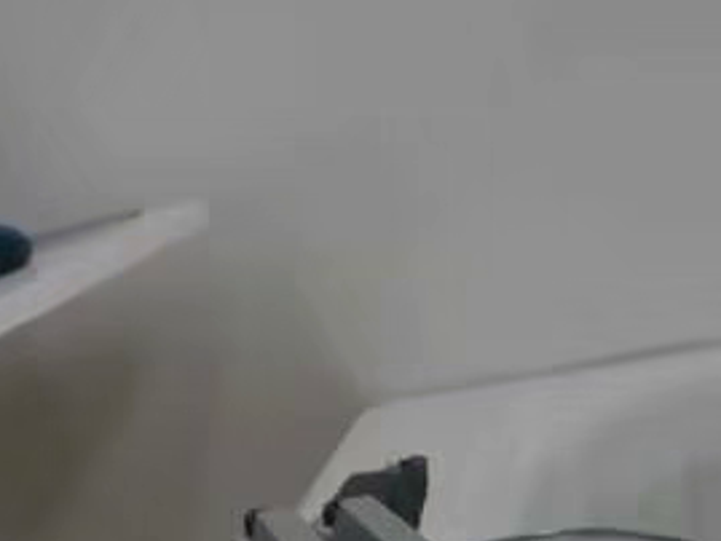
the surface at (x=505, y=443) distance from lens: 64.1 centimetres
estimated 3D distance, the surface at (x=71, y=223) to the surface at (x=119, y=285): 6.6 centimetres
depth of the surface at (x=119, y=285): 85.1 centimetres
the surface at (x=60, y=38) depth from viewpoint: 80.1 centimetres
